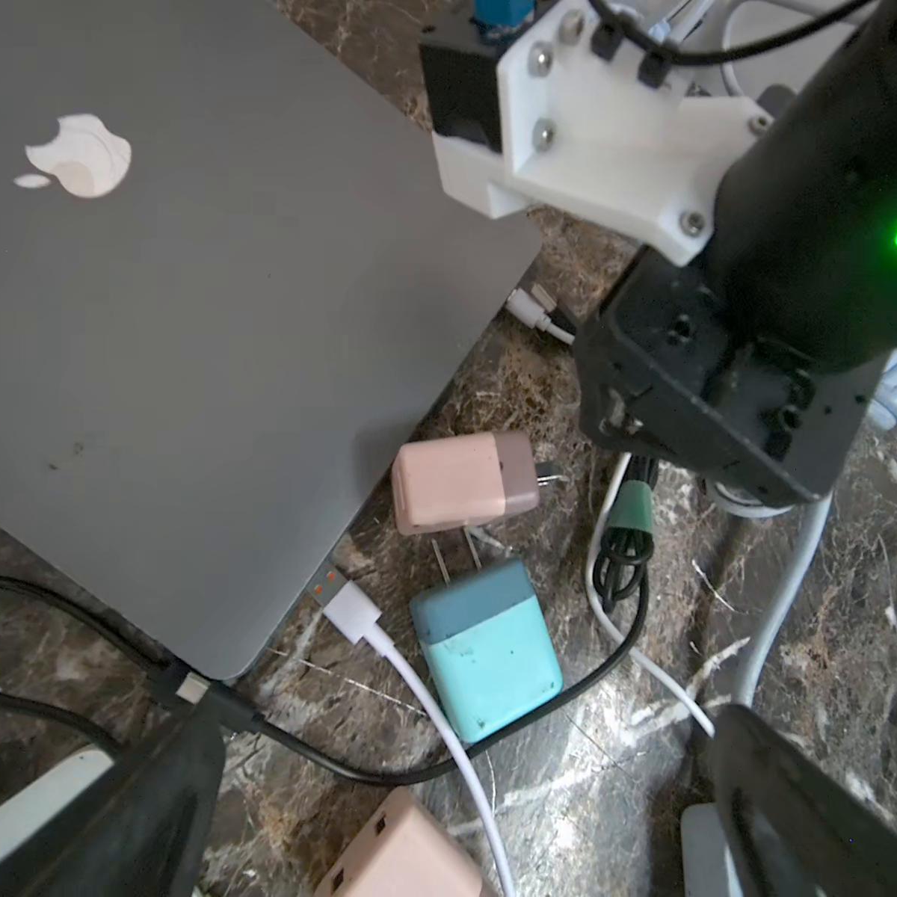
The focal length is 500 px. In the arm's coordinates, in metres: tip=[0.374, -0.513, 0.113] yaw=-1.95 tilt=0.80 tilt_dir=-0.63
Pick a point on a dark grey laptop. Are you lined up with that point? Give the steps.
Dark grey laptop: at (161, 365)
Spot straight below the gripper: (400, 678)
Error right in the picture ~ -0.088 m
Error up in the picture ~ 0.097 m
Picture right, in the arm's axes = (cos(yaw), sin(yaw)) = (cos(-1.95), sin(-1.95)) = (-0.370, -0.929)
Picture up, in the arm's axes = (-sin(yaw), cos(yaw)) = (0.929, -0.370)
Move = error right * picture right + error up * picture up = -0.088 * (-0.370, -0.929) + 0.097 * (0.929, -0.370) = (0.123, 0.046) m
Goal = tip + move = (0.374, -0.513) + (0.123, 0.046) = (0.497, -0.467) m
Distance to move = sqrt(0.123**2 + 0.046**2) = 0.131 m
Lined up (within 0.02 m)? 0.131 >= 0.02, so no
